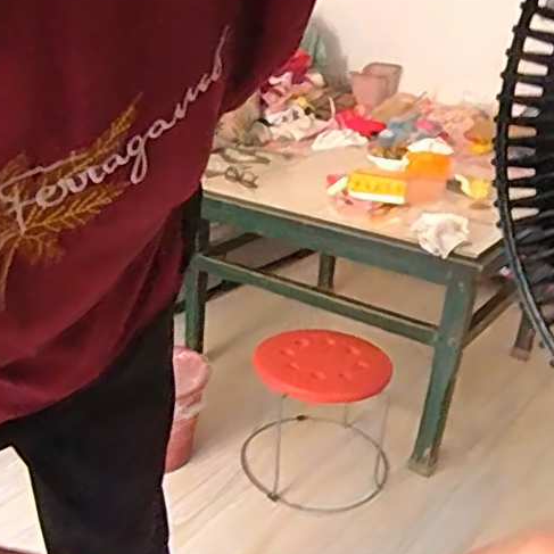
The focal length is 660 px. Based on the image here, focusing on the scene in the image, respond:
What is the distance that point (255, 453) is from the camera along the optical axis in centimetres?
164.1

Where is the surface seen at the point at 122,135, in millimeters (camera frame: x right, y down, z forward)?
(-55, -50, 235)

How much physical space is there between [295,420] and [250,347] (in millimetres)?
256

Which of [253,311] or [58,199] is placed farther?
[253,311]

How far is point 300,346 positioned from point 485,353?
97.1 centimetres

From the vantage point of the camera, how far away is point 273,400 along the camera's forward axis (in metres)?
1.78

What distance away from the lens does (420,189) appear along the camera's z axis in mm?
1963

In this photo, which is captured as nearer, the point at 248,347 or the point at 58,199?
the point at 58,199

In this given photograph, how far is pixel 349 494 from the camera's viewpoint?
5.398ft

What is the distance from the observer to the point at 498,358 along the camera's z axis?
2.27 m

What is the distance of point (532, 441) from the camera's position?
2143mm

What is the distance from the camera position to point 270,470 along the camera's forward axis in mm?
1603

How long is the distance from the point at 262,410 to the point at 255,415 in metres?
0.03

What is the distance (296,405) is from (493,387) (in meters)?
0.81

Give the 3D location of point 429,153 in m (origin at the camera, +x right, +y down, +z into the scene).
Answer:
(0.462, -0.375, 2.044)

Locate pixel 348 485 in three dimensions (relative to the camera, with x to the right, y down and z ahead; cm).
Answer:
(18.1, 52.7, 166.5)

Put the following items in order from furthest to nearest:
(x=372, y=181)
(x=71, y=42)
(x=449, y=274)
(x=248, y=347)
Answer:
(x=248, y=347) > (x=372, y=181) > (x=449, y=274) > (x=71, y=42)

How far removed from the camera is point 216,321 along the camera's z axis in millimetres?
1960

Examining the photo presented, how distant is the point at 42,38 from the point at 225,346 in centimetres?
174.6

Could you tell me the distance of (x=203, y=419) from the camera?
1.73 metres

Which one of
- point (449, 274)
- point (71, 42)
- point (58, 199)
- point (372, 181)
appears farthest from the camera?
point (372, 181)

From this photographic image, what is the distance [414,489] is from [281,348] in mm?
554

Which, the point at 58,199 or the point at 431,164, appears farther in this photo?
the point at 431,164
